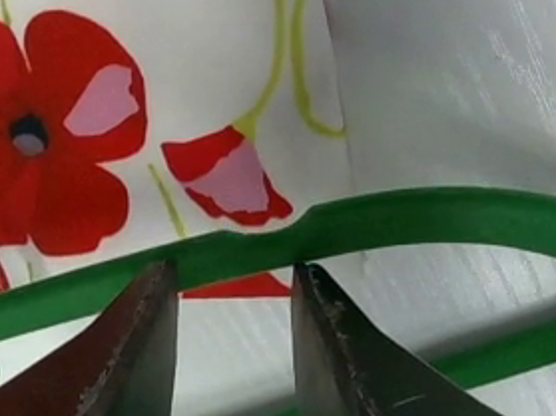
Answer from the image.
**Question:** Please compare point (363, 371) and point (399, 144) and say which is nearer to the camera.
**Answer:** point (363, 371)

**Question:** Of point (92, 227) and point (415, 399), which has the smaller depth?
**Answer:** point (415, 399)

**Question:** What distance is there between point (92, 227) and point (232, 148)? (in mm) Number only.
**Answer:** 40

